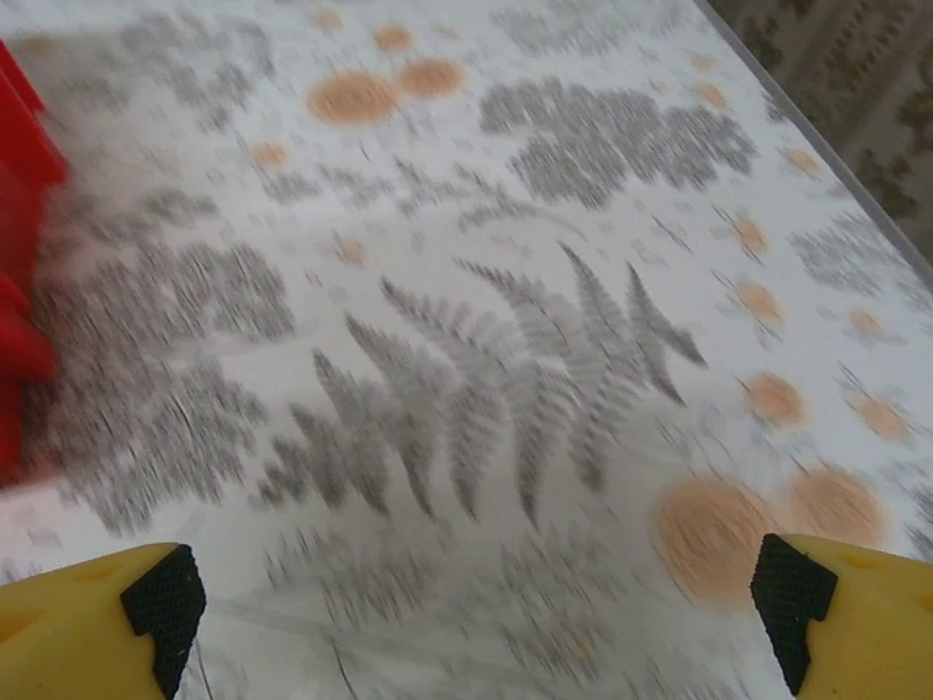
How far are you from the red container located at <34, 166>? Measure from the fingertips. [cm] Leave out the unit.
22.5
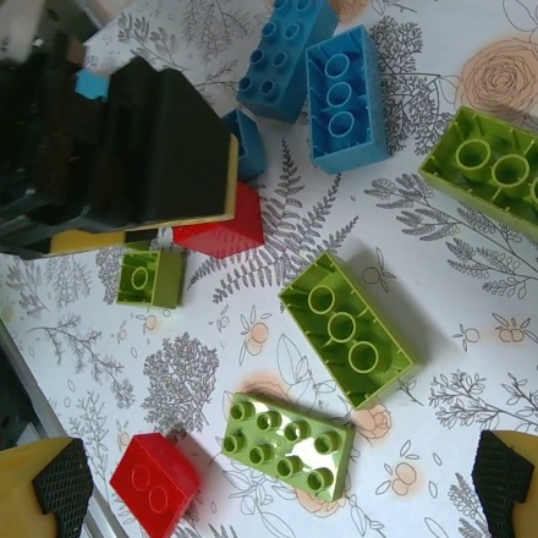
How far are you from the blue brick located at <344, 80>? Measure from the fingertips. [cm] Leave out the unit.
19.3
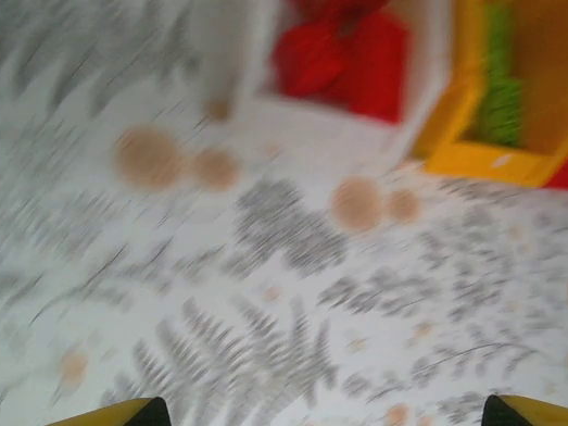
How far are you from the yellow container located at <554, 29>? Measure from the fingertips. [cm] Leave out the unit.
37.2
